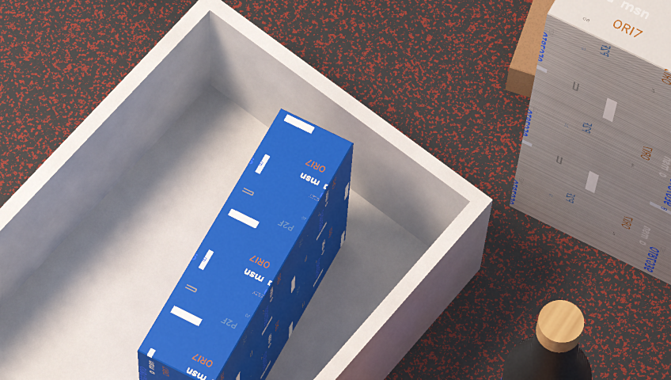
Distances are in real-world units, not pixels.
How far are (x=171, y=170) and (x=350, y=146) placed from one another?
214mm

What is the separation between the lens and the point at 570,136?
2204mm

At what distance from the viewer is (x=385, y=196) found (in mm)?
2310

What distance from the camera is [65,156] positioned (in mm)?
2218

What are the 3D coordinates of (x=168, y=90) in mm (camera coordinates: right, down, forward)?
(-122, -73, 2307)

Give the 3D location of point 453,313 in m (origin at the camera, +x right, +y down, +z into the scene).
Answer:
(0.086, 0.090, 2.307)

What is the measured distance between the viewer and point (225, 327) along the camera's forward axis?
2117 millimetres

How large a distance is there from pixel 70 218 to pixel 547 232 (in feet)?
1.16

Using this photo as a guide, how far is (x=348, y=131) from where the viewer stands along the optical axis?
226.7 cm

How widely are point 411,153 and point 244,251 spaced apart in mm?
159

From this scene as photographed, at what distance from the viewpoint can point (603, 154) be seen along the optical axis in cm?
220.2

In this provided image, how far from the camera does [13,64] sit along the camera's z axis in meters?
2.38

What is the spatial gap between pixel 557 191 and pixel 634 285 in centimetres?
9.7

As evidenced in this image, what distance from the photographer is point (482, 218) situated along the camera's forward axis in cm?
222.5

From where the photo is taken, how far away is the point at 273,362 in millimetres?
2275

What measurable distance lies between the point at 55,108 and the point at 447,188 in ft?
1.08

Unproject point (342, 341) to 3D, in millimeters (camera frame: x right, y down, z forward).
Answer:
(5, 110, 2292)

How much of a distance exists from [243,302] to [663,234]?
1.077ft
